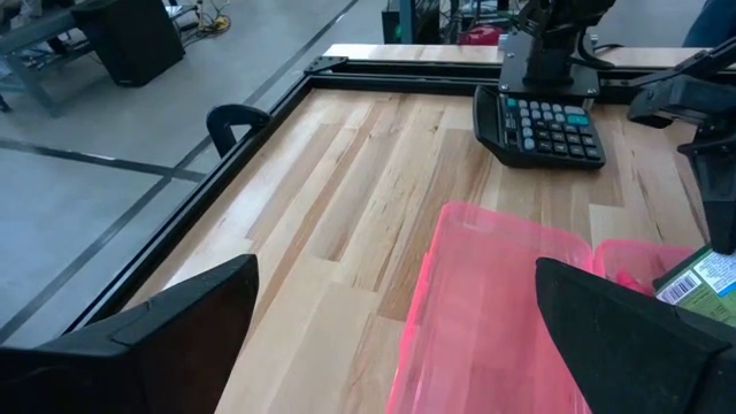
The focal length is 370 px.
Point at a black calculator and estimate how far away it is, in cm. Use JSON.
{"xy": [537, 133], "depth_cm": 42.1}
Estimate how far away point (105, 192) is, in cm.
195.8
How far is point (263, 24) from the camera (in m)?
3.566
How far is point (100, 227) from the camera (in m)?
1.762
